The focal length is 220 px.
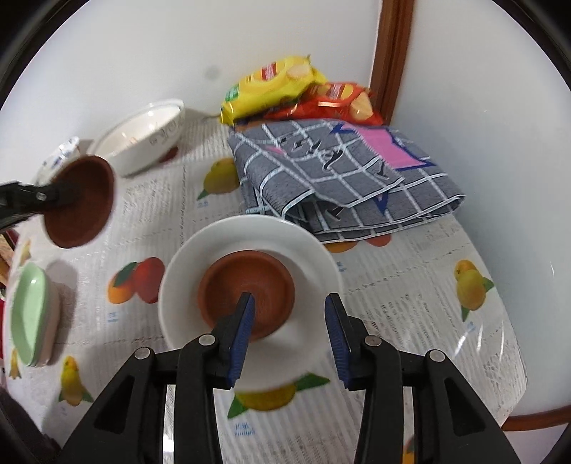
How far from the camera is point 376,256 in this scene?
0.713ft

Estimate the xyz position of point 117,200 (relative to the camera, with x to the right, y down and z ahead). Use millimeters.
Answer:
(-264, -65, 255)

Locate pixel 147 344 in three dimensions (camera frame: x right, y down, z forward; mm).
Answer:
(-135, 96, 160)

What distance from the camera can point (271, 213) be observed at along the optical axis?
231 millimetres

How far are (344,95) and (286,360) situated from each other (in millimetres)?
383

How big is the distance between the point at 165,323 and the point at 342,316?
0.109m

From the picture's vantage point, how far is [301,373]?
0.351 feet

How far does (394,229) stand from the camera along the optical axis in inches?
8.96

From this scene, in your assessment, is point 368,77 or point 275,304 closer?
point 275,304

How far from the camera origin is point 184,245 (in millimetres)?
150

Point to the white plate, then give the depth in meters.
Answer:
[314, 257], 0.156 meters

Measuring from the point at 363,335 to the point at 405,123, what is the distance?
1.785 feet

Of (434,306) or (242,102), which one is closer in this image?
(434,306)

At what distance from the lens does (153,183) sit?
0.272m

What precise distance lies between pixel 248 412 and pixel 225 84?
1.725 feet

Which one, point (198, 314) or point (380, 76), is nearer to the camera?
point (198, 314)

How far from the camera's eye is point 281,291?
0.158 meters

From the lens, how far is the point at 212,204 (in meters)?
0.252
